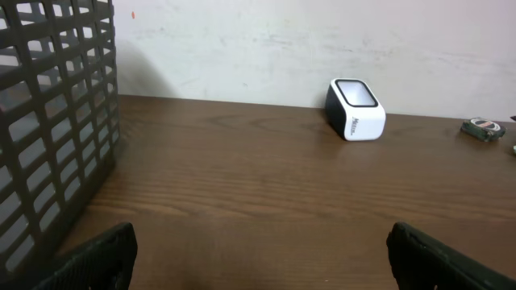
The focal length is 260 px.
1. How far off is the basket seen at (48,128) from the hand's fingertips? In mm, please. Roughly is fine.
214 mm
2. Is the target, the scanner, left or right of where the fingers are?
right
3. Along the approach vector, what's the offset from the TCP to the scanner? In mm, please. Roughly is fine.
393 mm
